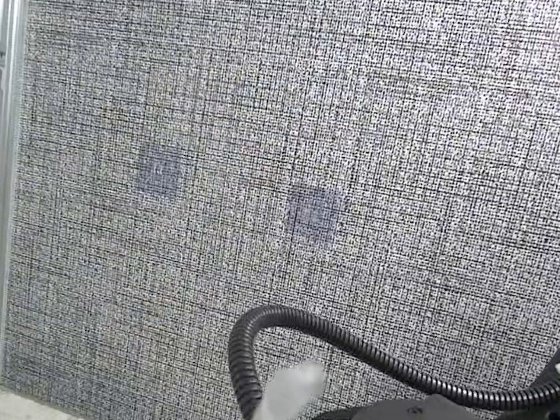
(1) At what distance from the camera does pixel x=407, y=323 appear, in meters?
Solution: 0.655 meters
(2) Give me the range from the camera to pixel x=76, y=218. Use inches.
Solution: 30.0 inches
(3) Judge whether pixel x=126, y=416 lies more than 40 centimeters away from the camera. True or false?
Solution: true
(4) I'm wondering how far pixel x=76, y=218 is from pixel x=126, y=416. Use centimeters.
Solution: 29.7 centimeters
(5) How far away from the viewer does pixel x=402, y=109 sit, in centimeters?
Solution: 65.4 centimeters
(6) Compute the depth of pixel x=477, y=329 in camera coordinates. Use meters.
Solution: 0.635 meters
